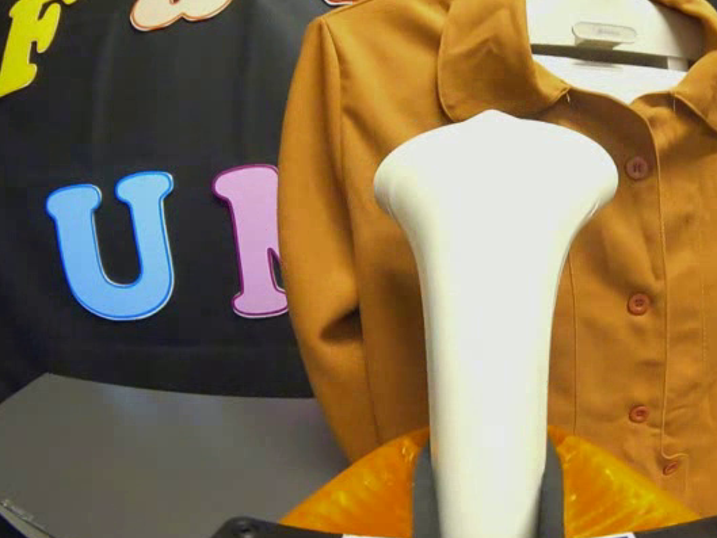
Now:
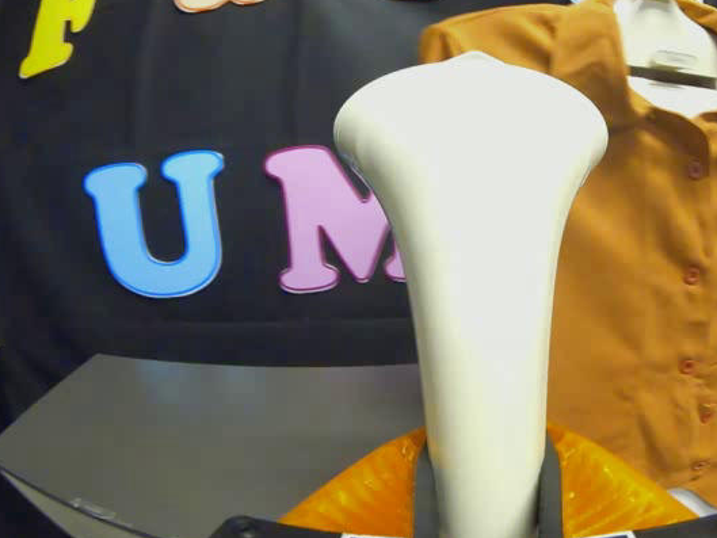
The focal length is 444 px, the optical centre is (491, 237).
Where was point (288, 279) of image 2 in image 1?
[240, 303]
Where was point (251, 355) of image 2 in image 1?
[209, 381]
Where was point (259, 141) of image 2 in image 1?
[208, 161]
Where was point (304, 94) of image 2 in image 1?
[251, 111]
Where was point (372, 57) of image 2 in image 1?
hidden
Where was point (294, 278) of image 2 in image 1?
[246, 302]
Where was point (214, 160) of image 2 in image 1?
[165, 181]
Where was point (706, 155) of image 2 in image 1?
[651, 147]
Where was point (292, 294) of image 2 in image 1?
[244, 319]
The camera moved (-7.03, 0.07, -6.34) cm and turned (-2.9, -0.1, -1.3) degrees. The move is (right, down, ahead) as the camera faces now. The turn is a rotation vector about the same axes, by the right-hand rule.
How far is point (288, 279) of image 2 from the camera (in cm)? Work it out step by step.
Same point in image 1: (240, 303)
Lens distortion: too large to triangulate
Estimated depth ≈ 77.1 cm
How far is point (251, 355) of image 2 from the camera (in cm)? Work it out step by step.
Same point in image 1: (209, 381)
Lens distortion: too large to triangulate
Estimated depth ≈ 76.6 cm
